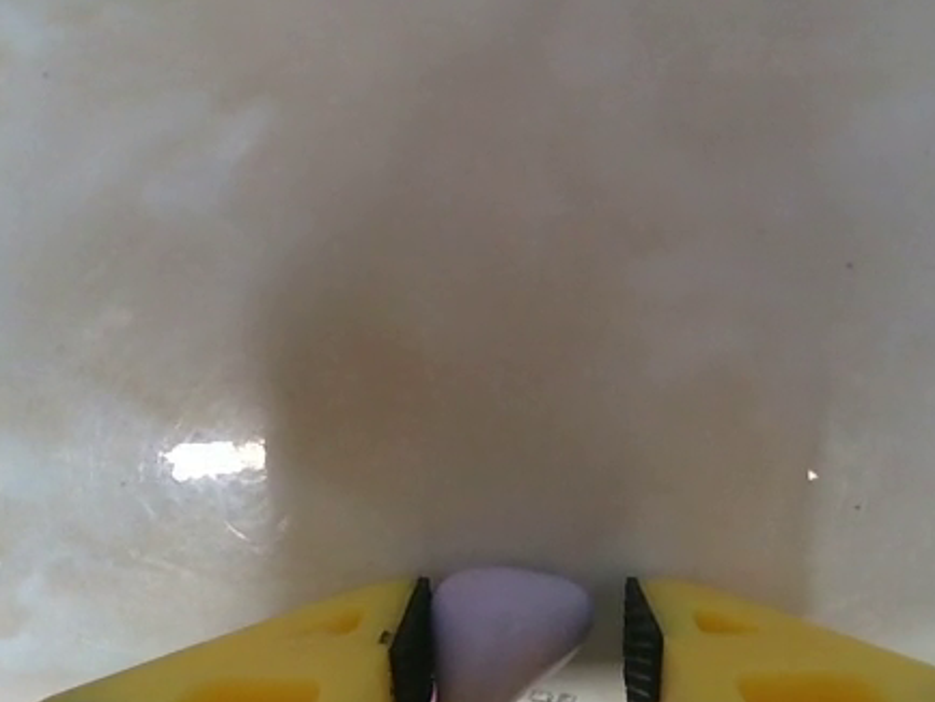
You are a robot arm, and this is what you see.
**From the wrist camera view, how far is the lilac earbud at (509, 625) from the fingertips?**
0.007 meters

